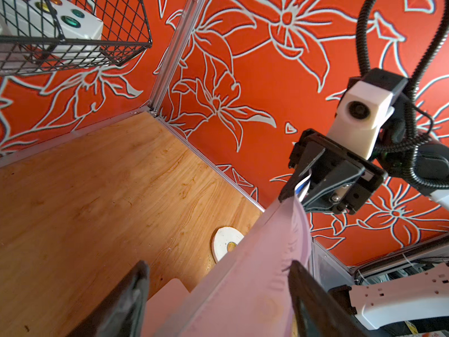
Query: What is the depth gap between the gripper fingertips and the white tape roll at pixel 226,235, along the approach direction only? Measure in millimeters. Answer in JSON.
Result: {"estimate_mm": 319}
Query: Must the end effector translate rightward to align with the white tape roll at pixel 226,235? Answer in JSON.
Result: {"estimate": true}
